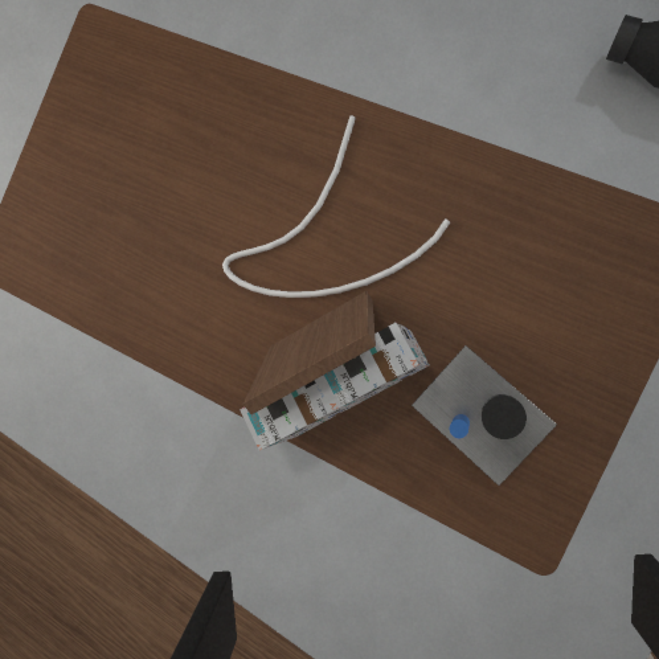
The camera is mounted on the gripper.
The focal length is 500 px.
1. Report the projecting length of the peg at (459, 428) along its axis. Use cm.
4
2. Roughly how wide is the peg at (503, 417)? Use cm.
3
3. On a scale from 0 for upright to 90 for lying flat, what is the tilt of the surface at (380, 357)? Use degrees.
90
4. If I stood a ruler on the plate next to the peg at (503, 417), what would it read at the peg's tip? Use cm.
2
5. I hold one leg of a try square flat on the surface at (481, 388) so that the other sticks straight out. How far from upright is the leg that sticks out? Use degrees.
0
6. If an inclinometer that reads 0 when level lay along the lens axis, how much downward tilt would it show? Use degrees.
73
